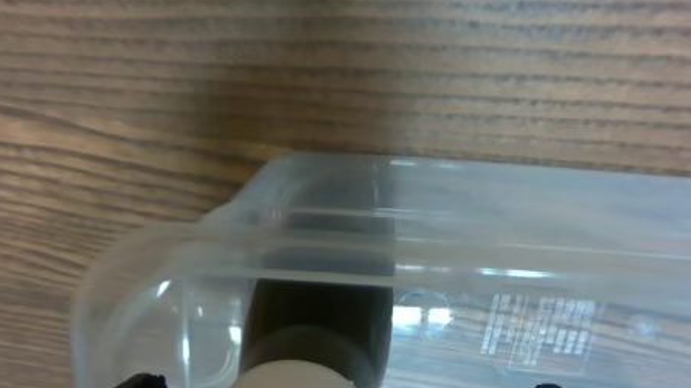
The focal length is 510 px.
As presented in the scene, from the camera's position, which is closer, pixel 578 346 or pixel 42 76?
pixel 42 76

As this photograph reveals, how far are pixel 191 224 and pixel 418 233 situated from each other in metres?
0.08

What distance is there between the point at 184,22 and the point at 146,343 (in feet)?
0.41

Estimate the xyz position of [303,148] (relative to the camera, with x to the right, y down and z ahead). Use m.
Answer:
(-0.014, -0.015, 0.173)

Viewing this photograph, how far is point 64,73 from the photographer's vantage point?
16.9cm

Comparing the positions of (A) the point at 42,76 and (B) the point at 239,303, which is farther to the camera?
(B) the point at 239,303

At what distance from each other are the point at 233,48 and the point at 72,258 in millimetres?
102

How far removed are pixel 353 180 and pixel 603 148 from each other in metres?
0.09

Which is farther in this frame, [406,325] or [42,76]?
[406,325]

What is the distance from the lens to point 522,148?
170 millimetres

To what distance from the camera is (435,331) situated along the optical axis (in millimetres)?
193

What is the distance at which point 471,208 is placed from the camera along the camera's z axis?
17.7cm

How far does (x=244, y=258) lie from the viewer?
0.613 feet

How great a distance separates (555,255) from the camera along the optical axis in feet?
0.60

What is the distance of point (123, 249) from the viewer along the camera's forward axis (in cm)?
18.8

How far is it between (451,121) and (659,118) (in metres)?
0.07

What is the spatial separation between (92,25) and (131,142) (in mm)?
38

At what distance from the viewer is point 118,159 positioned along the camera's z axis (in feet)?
0.58

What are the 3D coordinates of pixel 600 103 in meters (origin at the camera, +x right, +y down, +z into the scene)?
(0.083, -0.029, 0.165)

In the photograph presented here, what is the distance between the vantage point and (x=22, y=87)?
170 millimetres

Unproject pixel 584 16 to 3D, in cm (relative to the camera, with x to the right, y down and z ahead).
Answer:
(7.3, -5.4, 15.7)
